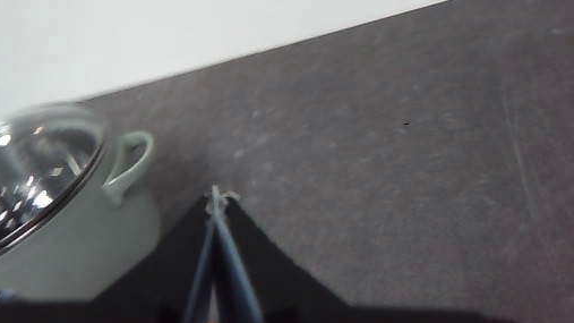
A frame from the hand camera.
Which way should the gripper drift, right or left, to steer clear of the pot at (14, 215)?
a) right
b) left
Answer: a) right
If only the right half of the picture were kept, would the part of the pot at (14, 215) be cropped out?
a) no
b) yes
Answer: b) yes
